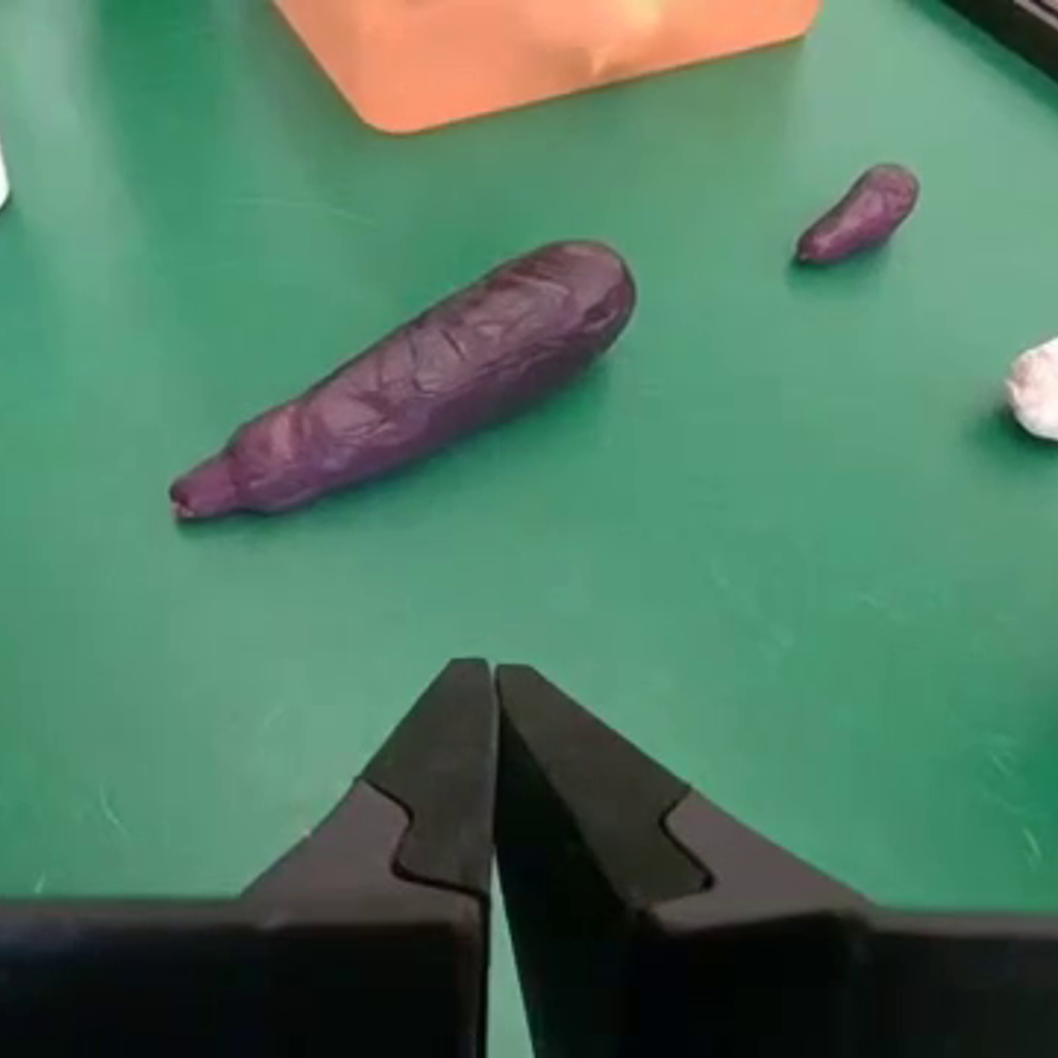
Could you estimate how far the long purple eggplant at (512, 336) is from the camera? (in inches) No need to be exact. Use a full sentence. Looking through the camera, the long purple eggplant at (512, 336) is about 11 inches away.
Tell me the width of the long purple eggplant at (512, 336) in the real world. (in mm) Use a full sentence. Edge to edge, the long purple eggplant at (512, 336) spans 37 millimeters.
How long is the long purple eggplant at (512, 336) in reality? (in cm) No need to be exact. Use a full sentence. Tip to tip, the long purple eggplant at (512, 336) measures about 15 centimeters.
